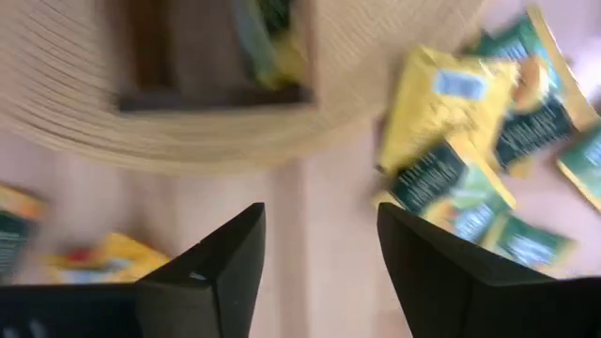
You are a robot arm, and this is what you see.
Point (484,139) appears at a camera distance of 17.9 cm.
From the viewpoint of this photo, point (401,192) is 18.3 cm away.
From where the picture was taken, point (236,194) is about 17.6 cm away.
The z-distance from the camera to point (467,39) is 17.3 cm.
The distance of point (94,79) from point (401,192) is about 18.0 cm.
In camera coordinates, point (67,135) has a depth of 15.9 cm.
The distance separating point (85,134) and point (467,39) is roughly 21.6 cm.
